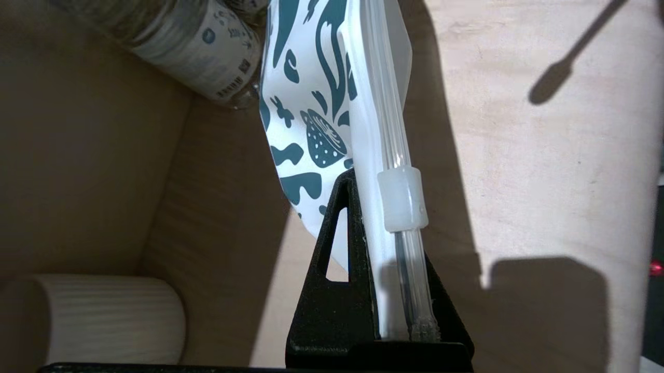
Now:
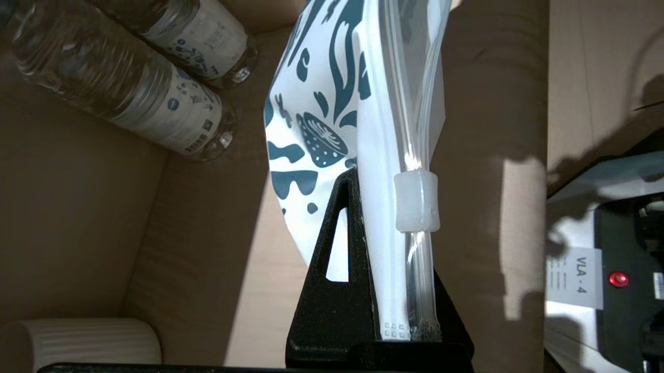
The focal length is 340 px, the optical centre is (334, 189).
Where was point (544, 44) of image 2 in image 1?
out of view
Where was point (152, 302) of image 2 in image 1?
[173, 262]
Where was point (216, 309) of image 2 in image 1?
[248, 276]
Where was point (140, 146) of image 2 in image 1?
[162, 87]
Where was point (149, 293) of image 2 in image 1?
[170, 252]
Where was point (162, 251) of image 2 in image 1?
[185, 207]
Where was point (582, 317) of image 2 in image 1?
hidden
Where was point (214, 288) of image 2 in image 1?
[245, 253]
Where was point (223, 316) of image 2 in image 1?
[256, 285]
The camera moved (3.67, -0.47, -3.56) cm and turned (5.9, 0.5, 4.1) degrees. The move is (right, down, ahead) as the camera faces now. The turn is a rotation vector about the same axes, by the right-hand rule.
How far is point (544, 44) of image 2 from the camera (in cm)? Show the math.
Match in image 1: out of view, so can't triangulate
Depth by eye ~ 24.0 cm
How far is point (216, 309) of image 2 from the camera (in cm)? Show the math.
Match in image 1: (248, 276)
Lens distortion: small
Corrected for the turn = (248, 276) rotated by (-5.9, -0.5, -4.1) degrees = (250, 321)
Shift in x = 250 - 216 = 34 px
Pixels from centre = 250 - 334 = -84 px
Depth = (focal length * move right - pixels from centre * move ahead) / shift = (340 * 3.67 - (-84) * (-3.56)) / 34 = (1247.8 - 299.04) / 34 = 948.76 / 34 = 27.9 cm
